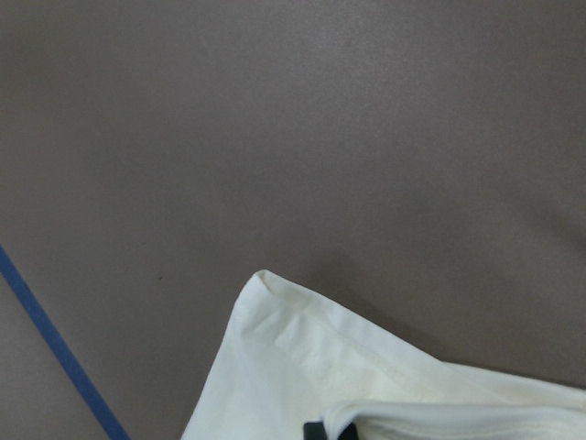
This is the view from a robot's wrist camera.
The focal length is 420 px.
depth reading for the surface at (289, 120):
213 millimetres
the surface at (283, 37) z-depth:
217 millimetres
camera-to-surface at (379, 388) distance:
183 millimetres
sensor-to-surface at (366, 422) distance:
165 millimetres
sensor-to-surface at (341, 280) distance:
199 millimetres
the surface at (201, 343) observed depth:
216 millimetres
